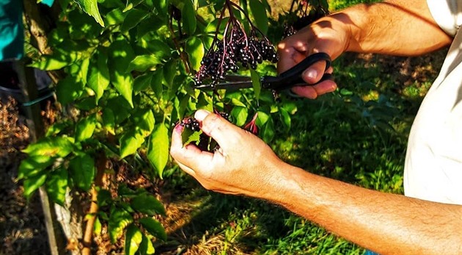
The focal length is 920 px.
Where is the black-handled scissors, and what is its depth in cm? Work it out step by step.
Pixel: (278, 80)
Opposite edges: (194, 87), (329, 65)
Apparent span = sqrt((329 - 194)^2 + (87 - 65)^2) = 137 px
Physical span: about 20.6 cm
Distance = focal length * physical span / apparent span = 920 * 20.6 / 137 = 138.3 cm
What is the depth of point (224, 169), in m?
1.247
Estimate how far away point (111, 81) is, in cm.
149.7
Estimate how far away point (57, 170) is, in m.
1.611
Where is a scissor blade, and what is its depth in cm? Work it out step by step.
Pixel: (226, 86)
Opposite edges: (194, 87), (251, 84)
Apparent span = sqrt((251 - 194)^2 + (87 - 84)^2) = 57 px
Physical span: about 8.5 cm
Distance = focal length * physical span / apparent span = 920 * 8.5 / 57 = 137.2 cm
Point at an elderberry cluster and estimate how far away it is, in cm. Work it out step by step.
Pixel: (235, 52)
Opposite edges: (194, 78), (266, 37)
Apparent span = sqrt((266 - 194)^2 + (78 - 37)^2) = 83 px
Physical span: about 10.8 cm
Distance = focal length * physical span / apparent span = 920 * 10.8 / 83 = 119.7 cm
